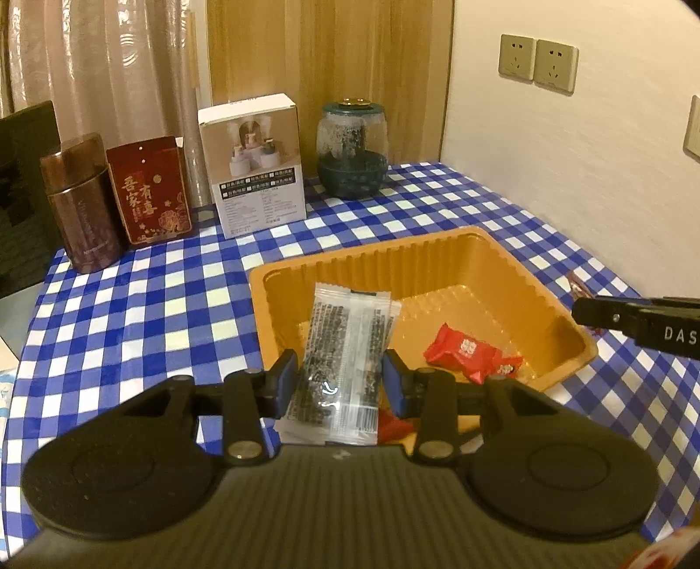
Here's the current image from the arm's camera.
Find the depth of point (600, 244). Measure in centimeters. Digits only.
42.1
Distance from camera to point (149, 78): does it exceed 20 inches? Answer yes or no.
Yes.
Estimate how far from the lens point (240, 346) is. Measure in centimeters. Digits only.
31.7
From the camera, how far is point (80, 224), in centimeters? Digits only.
35.3
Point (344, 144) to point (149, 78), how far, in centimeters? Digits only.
103.1
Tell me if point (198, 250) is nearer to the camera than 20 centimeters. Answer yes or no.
No.
